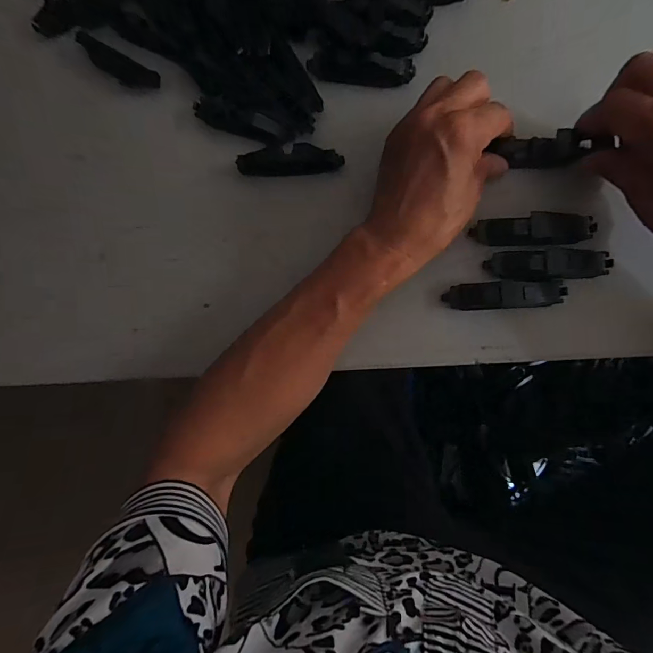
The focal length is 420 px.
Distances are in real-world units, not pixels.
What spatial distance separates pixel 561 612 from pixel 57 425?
48.1 cm

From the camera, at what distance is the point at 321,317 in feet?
0.907

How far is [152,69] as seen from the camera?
0.355 metres

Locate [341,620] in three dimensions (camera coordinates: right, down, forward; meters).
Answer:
(0.009, 0.159, 0.238)

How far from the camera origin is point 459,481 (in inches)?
22.39

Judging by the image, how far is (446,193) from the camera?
0.787 feet

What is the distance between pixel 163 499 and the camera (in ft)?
0.860

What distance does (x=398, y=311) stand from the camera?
311 mm

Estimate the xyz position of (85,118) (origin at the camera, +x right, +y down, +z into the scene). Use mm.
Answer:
(-189, -166, 347)

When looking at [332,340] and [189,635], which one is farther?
[332,340]

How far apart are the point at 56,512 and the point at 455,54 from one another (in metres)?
0.573

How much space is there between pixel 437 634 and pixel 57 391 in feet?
1.356

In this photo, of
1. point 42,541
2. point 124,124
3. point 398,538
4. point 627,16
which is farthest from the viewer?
point 42,541

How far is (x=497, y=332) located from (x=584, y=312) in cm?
6.4

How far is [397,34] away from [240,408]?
28.4 centimetres

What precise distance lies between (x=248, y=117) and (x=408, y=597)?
0.343 m

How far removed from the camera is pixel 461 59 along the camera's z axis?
0.979ft

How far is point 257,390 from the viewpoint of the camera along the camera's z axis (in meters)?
0.281

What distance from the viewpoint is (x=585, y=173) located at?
10.82 inches

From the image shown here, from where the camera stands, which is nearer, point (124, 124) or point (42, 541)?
point (124, 124)

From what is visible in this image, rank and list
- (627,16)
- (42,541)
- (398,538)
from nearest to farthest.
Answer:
1. (627,16)
2. (398,538)
3. (42,541)

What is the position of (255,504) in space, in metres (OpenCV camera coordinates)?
(-0.080, 0.208, 0.517)

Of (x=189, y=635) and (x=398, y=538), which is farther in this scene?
(x=398, y=538)
